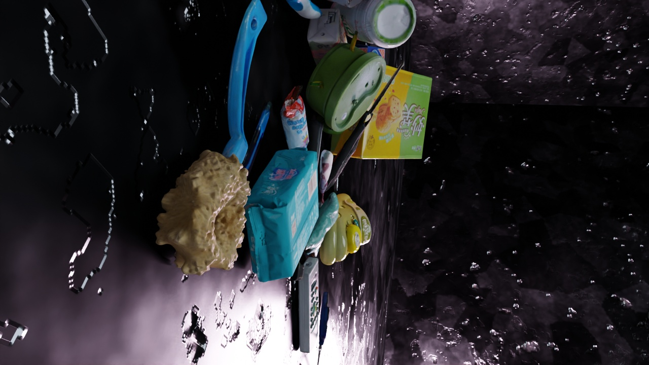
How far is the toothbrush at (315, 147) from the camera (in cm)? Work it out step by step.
Edges: (317, 114), (300, 277)
True size across the view ≈ 21.7 cm
Size in the image = √((317 - 300)² + (277 - 114)²) = 164 px
Focal length ≈ 470 px
Distance = focal length × true size / size in the image = 470 × 21.7 / 164 = 62.2 cm
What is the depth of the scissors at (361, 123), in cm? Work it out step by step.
Edges: (402, 63), (324, 190)
True size across the view ≈ 22.2 cm
Size in the image = √((402 - 324)² + (190 - 63)²) = 149 px
Distance = focal length × true size / size in the image = 470 × 22.2 / 149 = 70.0 cm
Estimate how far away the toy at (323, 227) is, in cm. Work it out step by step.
Edges: (336, 193), (313, 255)
True size across the view ≈ 9.7 cm
Size in the image = √((336 - 313)² + (255 - 193)²) = 66 px
Distance = focal length × true size / size in the image = 470 × 9.7 / 66 = 69.1 cm
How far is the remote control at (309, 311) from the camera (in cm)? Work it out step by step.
Edges: (309, 256), (309, 352)
True size across the view ≈ 14.2 cm
Size in the image = 352 - 256 = 96 px
Distance = focal length × true size / size in the image = 470 × 14.2 / 96 = 69.5 cm
